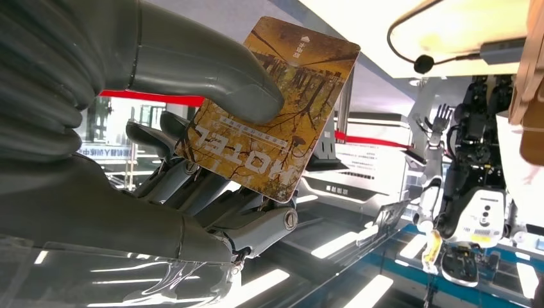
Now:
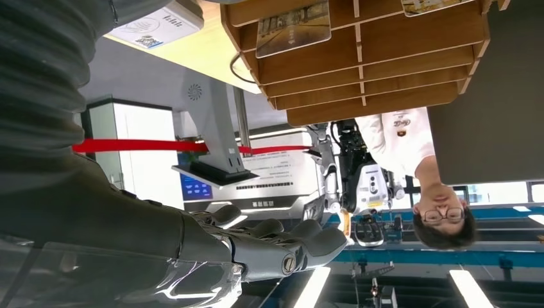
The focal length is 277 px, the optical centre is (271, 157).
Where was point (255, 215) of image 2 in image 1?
[325, 199]
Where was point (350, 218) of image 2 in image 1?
[441, 243]
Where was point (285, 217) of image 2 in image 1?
[356, 209]
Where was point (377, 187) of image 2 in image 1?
[490, 220]
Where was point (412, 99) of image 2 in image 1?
out of view
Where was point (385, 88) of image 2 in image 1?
out of view
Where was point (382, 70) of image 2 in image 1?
out of view
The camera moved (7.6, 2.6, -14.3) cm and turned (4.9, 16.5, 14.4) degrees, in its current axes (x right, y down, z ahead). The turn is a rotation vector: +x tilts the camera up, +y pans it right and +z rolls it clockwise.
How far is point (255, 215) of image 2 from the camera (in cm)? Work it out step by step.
Same point in image 1: (325, 199)
Lens distortion: small
With the camera's turn undone = (325, 199) rotated by (-4.9, -16.5, -14.4) degrees = (257, 218)
Parallax in y = 218 − 215 = 3 px, too small to triangulate
Depth by eye ≈ 848.9 cm
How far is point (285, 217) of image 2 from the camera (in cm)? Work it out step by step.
Same point in image 1: (356, 209)
Lens distortion: small
With the camera's turn undone = (356, 209) rotated by (-4.9, -16.5, -14.4) degrees = (288, 218)
Parallax in x = 288 − 285 = 3 px, too small to triangulate
Depth by eye ≈ 809.7 cm
